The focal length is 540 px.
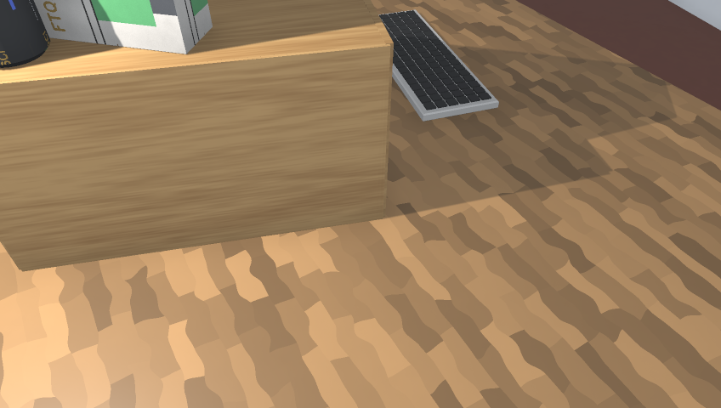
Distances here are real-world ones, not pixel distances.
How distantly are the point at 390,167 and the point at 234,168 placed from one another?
0.251 m

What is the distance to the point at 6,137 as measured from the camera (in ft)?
1.653

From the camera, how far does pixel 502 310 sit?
58.3cm

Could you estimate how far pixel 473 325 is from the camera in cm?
56.9

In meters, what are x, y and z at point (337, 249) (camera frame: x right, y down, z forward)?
(-0.028, 0.055, 0.647)

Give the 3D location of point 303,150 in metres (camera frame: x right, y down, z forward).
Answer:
(-0.061, -0.058, 0.585)

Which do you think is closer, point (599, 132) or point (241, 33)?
point (241, 33)

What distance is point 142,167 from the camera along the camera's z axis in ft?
1.830

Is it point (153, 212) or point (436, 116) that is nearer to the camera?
point (153, 212)

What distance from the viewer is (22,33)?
47.5 centimetres

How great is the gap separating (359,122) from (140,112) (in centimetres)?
21.7

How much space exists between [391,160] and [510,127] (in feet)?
0.668

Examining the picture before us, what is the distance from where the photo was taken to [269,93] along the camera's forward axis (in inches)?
20.82

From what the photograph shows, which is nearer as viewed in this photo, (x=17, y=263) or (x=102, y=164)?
(x=102, y=164)

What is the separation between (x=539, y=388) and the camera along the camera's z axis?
0.518m

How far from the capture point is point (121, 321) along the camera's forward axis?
57.2 centimetres
